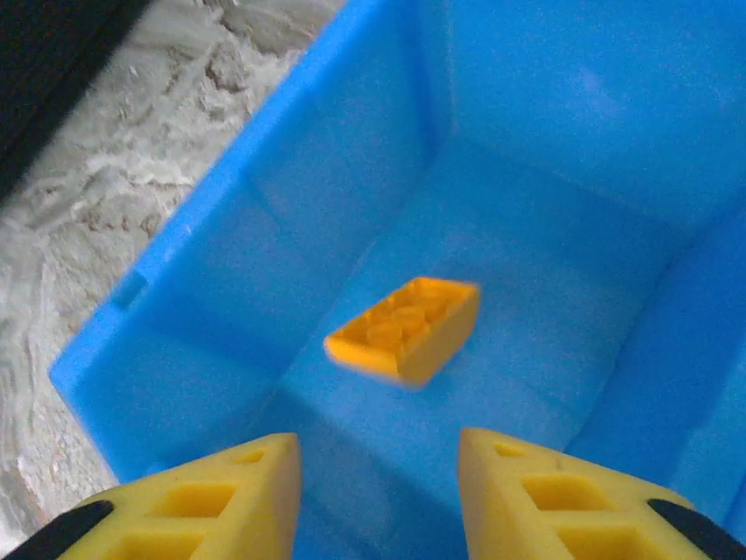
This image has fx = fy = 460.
Q: From the camera's view, to reach the yellow brick near (410, 333), which way must the blue bin near (542, 152) travel horizontally?
A: Left.
Q: The yellow brick near (410, 333) won't move. To reach it, does the blue bin near (542, 152) go up or down in the image?
A: Down.
Q: Is the width of the yellow brick near (410, 333) too great for fingers that open to 7.4 cm?
A: No.
